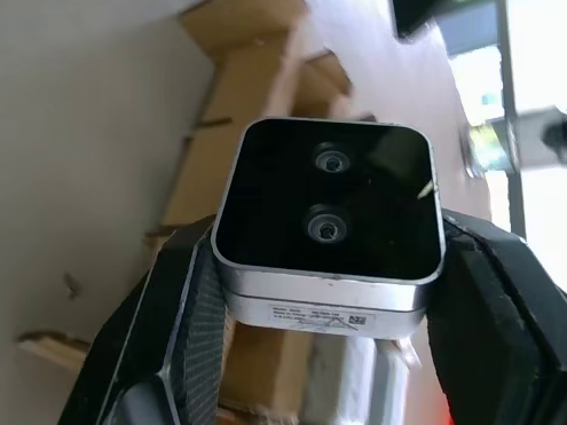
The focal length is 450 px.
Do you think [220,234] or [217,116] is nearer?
[220,234]

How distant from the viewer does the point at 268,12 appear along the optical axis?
0.17 metres

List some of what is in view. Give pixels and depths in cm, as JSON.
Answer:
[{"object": "tray", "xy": [253, 69], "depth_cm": 19.0}, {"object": "bottle", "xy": [548, 139], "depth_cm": 59.2}]

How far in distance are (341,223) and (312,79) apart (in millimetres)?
129

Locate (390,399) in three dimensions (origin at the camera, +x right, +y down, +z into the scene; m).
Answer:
(0.048, 0.084, 0.206)

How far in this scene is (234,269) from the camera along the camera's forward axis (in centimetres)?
8.0

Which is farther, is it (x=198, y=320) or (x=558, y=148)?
(x=558, y=148)

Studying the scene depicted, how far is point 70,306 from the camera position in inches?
5.28

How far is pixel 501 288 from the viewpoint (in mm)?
67

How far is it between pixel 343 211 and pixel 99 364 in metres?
0.05

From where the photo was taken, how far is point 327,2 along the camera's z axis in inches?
12.21

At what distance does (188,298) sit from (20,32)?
0.11 metres

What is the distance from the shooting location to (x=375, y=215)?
0.09 meters

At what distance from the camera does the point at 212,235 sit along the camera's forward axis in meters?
0.09

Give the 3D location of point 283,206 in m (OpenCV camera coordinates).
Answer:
(0.000, -0.001, 0.088)

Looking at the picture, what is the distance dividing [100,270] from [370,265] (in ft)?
0.32

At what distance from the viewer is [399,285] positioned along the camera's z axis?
77mm
